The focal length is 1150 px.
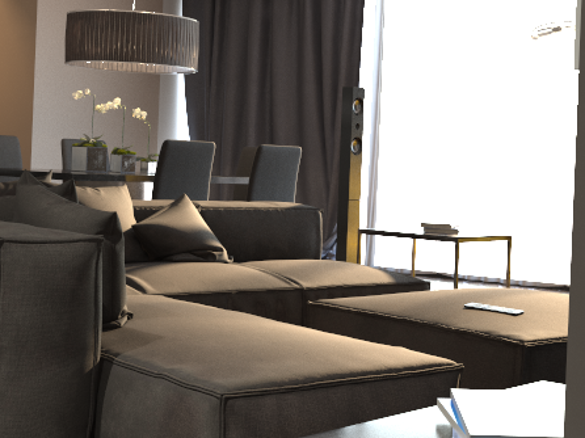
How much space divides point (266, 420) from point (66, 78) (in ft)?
24.1

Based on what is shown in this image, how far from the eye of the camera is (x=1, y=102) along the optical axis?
958cm

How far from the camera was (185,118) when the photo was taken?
10.6 meters

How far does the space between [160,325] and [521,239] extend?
19.2 feet

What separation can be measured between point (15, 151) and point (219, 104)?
2.74 m

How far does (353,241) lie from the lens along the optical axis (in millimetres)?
5947

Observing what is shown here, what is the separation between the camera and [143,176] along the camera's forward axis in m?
6.73

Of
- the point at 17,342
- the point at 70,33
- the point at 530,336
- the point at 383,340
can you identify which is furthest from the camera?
the point at 70,33

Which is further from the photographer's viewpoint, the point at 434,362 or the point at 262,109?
the point at 262,109

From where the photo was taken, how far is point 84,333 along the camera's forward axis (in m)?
2.81

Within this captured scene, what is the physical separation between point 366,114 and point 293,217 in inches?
160

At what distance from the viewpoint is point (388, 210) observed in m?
9.30

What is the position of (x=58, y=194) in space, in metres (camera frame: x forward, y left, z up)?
(3.42, 0.67, 0.07)

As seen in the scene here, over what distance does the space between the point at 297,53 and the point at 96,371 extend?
7.10 meters

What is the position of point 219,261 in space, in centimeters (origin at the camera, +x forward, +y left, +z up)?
(482, 29, -17)

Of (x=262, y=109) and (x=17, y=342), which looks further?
(x=262, y=109)

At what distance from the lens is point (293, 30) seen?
32.0ft

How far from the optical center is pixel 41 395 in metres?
2.74

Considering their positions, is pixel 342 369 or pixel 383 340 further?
pixel 383 340

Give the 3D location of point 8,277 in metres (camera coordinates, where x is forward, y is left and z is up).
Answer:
(2.70, 0.63, -0.13)

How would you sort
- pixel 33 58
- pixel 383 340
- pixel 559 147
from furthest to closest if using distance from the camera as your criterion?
1. pixel 33 58
2. pixel 559 147
3. pixel 383 340

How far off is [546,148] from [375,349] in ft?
19.1

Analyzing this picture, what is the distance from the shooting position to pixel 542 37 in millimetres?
6673
